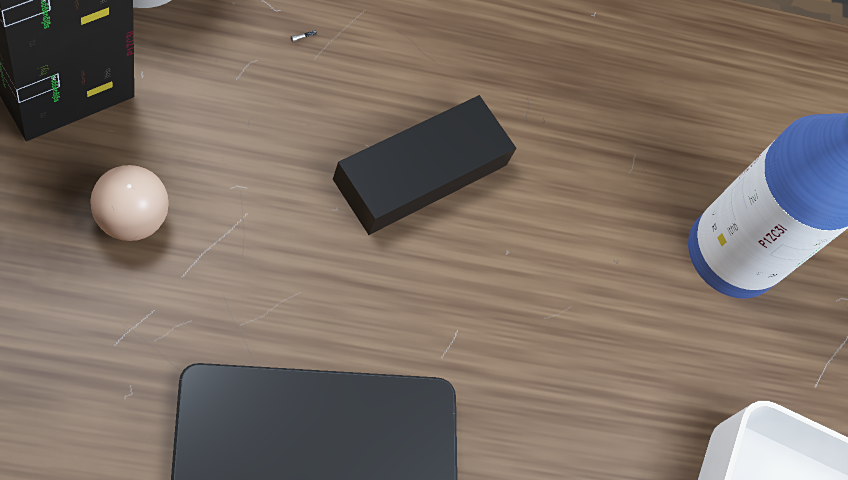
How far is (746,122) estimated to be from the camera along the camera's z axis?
2.678ft

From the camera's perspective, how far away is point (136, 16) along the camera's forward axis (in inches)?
29.51

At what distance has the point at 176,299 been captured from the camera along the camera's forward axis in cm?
68.0

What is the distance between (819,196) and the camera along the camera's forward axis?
25.33 inches

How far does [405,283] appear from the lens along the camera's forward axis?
714 millimetres

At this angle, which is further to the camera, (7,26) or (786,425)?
(786,425)

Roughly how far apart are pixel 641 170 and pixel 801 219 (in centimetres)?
14.3

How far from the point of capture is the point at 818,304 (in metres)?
0.769

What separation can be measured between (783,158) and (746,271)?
0.313 feet

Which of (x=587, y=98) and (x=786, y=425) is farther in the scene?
(x=587, y=98)

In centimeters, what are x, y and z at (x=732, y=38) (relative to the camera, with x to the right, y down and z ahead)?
(21.8, -14.2, 84.4)

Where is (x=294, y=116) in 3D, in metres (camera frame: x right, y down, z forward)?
(-0.081, -0.077, 0.744)

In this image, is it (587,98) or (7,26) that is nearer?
(7,26)

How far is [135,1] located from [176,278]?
0.605ft

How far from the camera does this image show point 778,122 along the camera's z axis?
32.36 inches

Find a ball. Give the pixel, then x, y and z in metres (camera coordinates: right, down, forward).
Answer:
(129, 203), at (-0.161, -0.020, 0.654)

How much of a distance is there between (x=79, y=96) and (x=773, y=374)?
45.0 centimetres

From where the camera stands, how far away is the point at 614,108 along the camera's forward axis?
79.8cm
